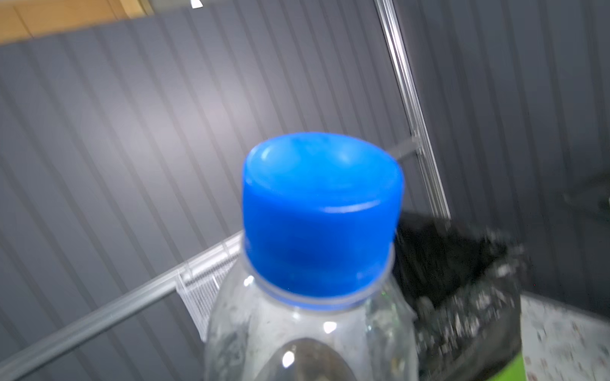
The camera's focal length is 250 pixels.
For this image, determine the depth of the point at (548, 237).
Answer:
63.1cm
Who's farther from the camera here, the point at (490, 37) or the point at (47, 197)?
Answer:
the point at (490, 37)
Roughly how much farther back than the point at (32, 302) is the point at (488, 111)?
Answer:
17.4cm
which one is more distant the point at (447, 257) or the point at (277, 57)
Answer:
the point at (277, 57)
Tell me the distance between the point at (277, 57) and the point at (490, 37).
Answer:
48.4cm
